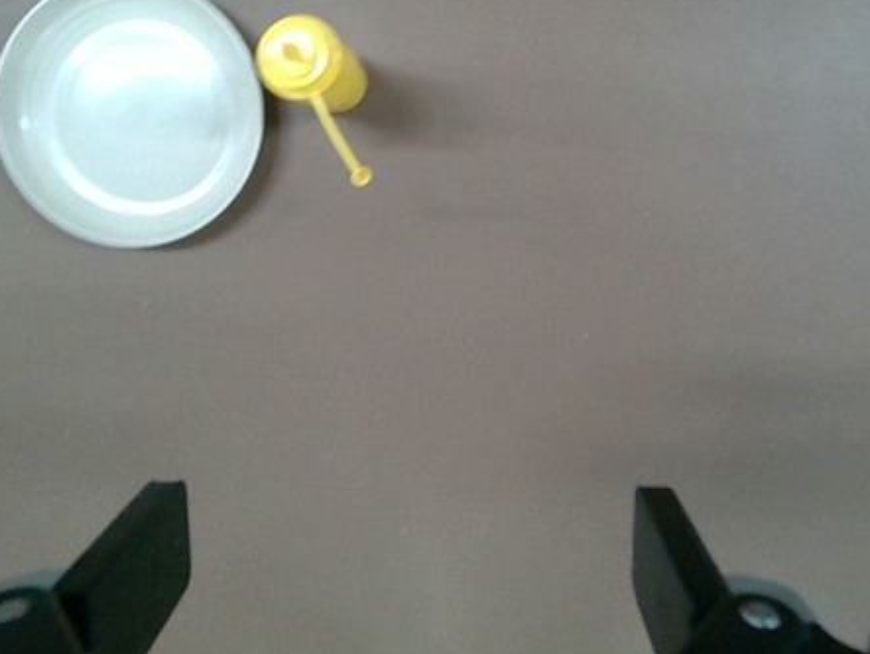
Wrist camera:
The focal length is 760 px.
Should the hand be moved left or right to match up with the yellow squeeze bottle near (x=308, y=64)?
Left
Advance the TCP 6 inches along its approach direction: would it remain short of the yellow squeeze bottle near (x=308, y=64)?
Yes
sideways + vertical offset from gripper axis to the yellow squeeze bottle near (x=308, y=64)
Left 3.0 inches, then up 4.7 inches
